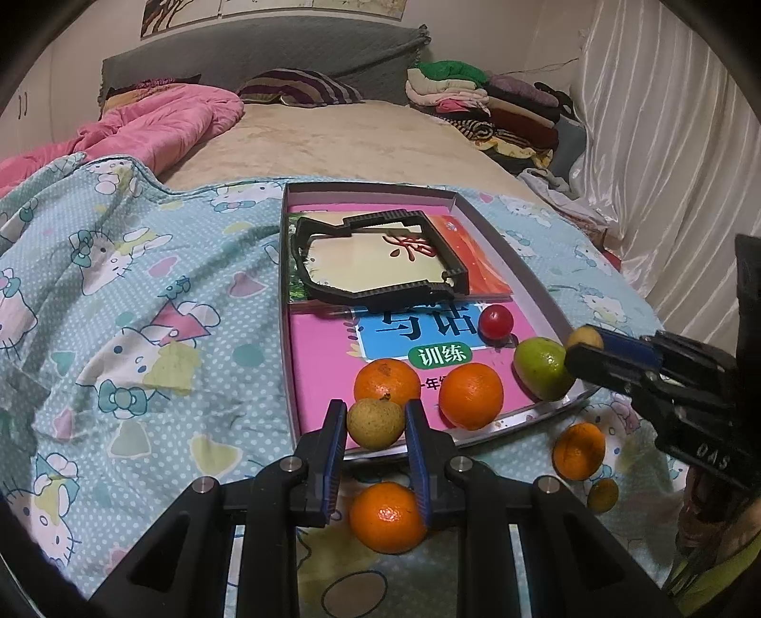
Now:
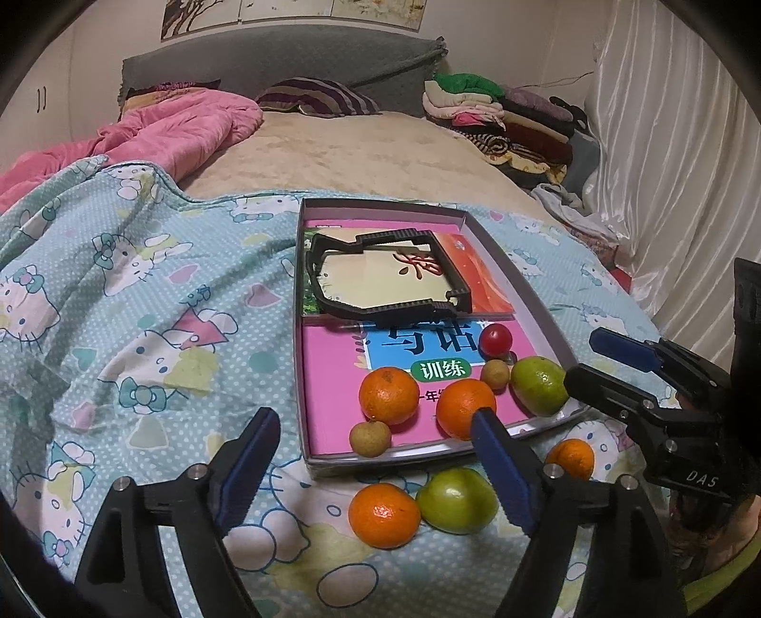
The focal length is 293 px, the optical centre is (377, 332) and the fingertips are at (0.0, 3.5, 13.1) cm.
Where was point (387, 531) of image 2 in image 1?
[393, 535]
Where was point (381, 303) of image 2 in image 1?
[373, 286]
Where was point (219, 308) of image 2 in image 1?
[199, 300]
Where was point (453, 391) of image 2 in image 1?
[456, 377]
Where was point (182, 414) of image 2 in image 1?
[165, 417]
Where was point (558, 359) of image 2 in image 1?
[560, 340]
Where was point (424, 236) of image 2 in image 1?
[415, 216]
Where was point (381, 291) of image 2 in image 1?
[372, 274]
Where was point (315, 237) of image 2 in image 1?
[300, 221]
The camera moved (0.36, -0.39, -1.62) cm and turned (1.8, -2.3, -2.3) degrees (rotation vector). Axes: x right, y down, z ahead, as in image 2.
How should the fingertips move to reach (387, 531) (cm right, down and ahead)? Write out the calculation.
In image 1: (393, 535)
Lens distortion: significant, but it mostly cancels in the depth
With the camera's turn undone = (393, 535) rotated by (-1.8, 2.3, 2.3) degrees = (397, 550)
Parallax in y = 550 - 531 = 19 px
Pixels from centre = 550 - 332 = 218 px
Depth = (focal length * move down - pixels from centre * move ahead) / parallax = (293 * (-0.39) - 218 * (-1.62)) / 19 = (-114.27 - (-353.16)) / 19 = 238.89 / 19 = 12.6 cm
Right of the camera ≈ 0.5 cm
Down from the camera ≈ 10.3 cm
Offset = (right, down, depth) - fingertips = (0.5, 10.3, 12.6) - (0.0, 3.5, 13.1) = (0.5, 6.8, -0.5) cm
Between the fingers? no
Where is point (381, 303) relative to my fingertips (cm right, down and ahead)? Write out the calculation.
In image 1: (373, 286)
Lens distortion: small
With the camera's turn undone = (373, 286) rotated by (-1.8, 2.3, 2.3) degrees = (386, 295)
Parallax in y = 295 - 303 = -8 px, too small to triangulate
Depth ≈ 24.8 cm
Right of the camera = (x - centre x) * depth / focal length = (381 - 377) * 24.8 / 293 = 0.3 cm
Down from the camera = (y - centre y) * depth / focal length = (303 - 332) * 24.8 / 293 = -2.5 cm
Offset = (right, down, depth) - fingertips = (0.3, -2.5, 24.8) - (0.0, 3.5, 13.1) = (0.3, -6.0, 11.7) cm
Between the fingers? no
